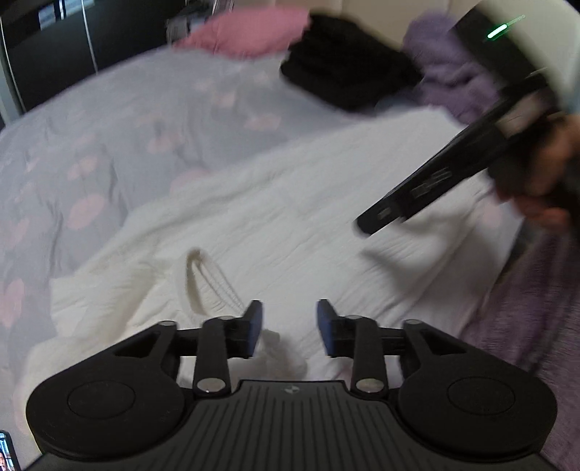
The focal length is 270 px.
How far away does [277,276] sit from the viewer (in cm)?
24.9

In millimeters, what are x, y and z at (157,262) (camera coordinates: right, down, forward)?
(-129, 19, 238)

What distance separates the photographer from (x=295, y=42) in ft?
1.57

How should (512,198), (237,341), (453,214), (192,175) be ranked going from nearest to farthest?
(237,341) → (512,198) → (453,214) → (192,175)

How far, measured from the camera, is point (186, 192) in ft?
0.93

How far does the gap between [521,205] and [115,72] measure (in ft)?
4.98

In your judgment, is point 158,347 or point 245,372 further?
point 245,372

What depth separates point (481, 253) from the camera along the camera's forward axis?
27.0cm

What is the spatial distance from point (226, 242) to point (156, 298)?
8.9cm

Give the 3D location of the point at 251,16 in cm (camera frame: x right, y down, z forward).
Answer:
(-16.3, -90.8, 79.7)

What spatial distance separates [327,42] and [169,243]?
455 millimetres

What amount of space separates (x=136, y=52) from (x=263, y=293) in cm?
247.3

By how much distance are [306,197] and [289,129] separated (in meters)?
0.18

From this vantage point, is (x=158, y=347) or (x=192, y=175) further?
(x=192, y=175)

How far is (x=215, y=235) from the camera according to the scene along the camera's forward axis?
0.875 feet

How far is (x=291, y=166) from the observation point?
1.120 feet

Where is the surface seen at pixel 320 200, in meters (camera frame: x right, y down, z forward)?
(0.032, -0.047, 0.303)

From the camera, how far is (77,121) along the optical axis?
0.55 metres

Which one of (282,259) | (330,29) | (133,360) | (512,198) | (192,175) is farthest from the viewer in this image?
(330,29)

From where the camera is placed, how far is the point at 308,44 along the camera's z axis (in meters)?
0.45

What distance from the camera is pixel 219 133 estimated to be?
0.42 metres

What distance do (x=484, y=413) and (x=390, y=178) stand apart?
33.1 cm
